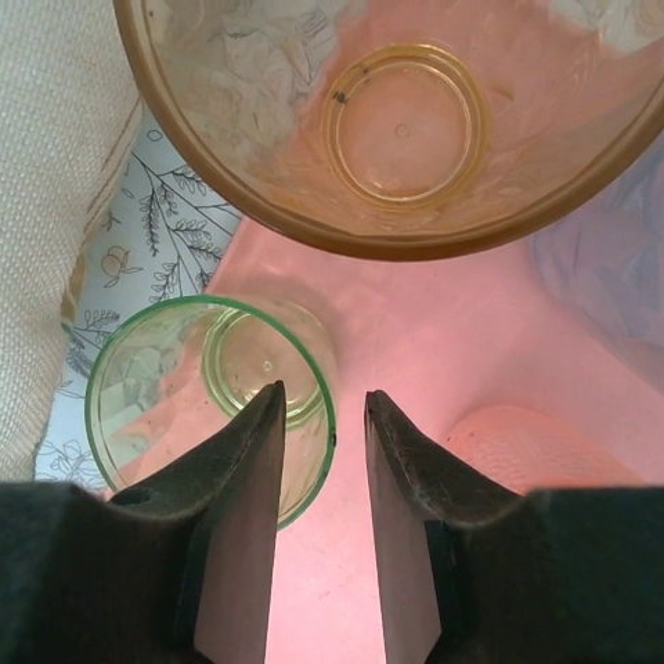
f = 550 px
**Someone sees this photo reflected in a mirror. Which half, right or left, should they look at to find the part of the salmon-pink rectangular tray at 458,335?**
Left

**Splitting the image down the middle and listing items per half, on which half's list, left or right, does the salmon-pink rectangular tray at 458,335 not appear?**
Left

